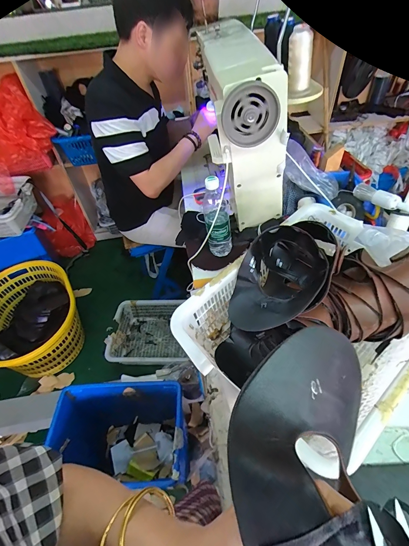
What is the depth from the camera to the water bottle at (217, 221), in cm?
71.0
